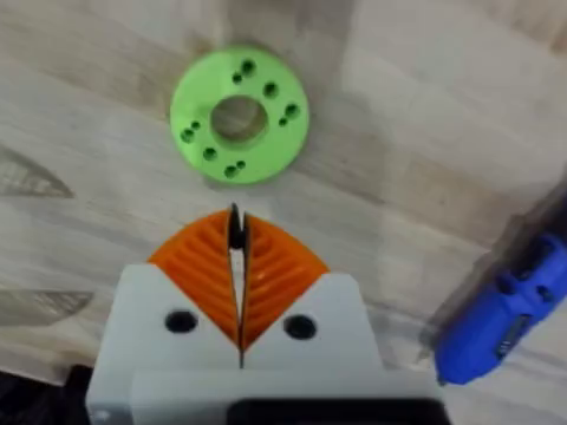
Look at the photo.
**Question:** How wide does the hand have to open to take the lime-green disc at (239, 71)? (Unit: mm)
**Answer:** 86

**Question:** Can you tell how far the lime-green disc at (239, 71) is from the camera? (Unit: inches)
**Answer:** 10.1

